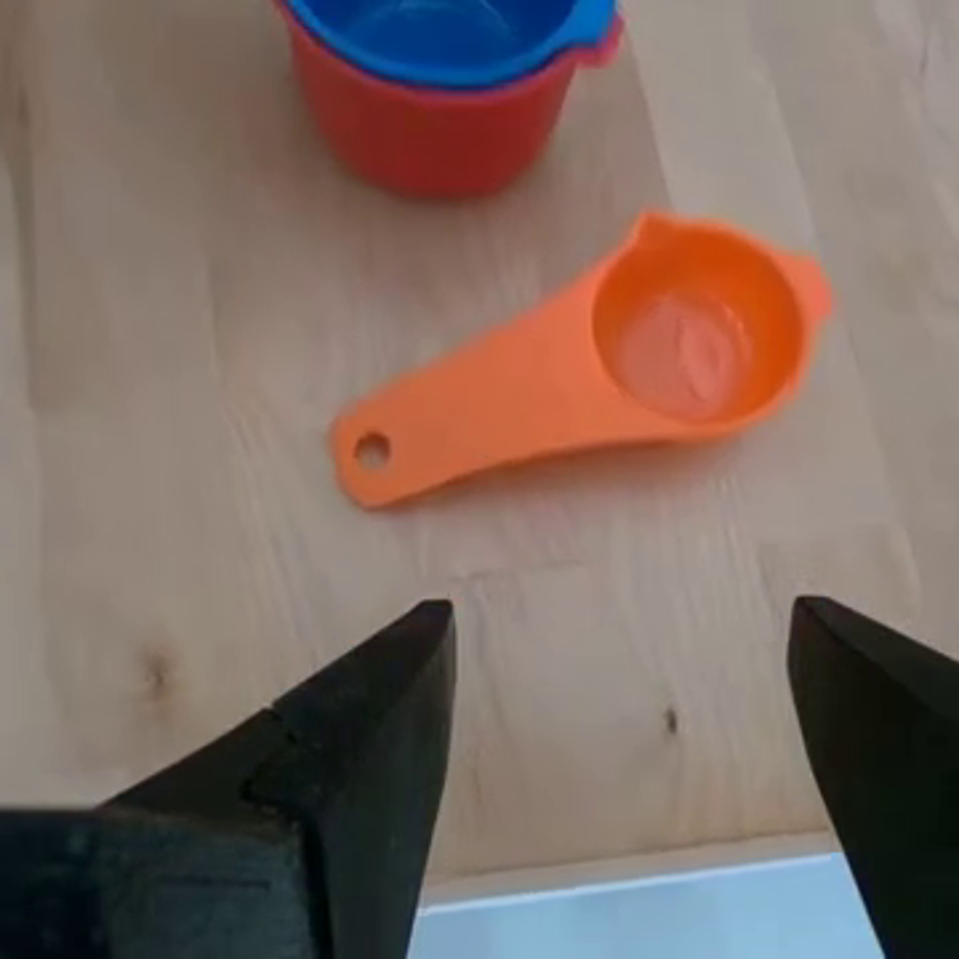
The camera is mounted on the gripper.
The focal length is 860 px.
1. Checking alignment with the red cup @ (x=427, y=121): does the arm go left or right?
Relative to the end effector, the red cup @ (x=427, y=121) falls on the left.
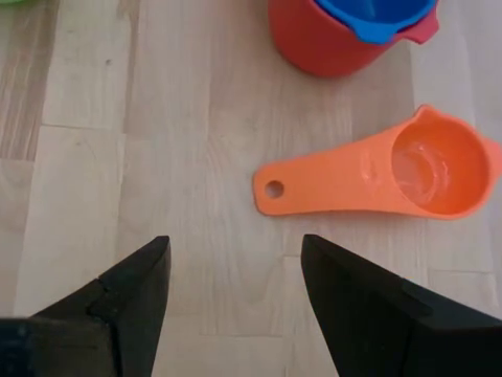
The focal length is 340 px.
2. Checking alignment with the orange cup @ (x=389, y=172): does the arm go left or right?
Relative to the end effector, the orange cup @ (x=389, y=172) falls on the right.
